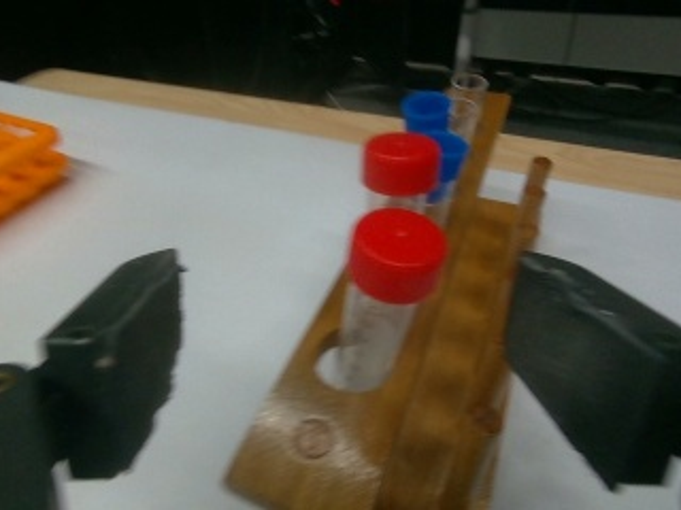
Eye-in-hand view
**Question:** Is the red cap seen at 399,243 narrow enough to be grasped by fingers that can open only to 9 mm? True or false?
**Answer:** False

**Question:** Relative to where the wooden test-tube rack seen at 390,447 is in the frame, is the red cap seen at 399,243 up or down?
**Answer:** Up

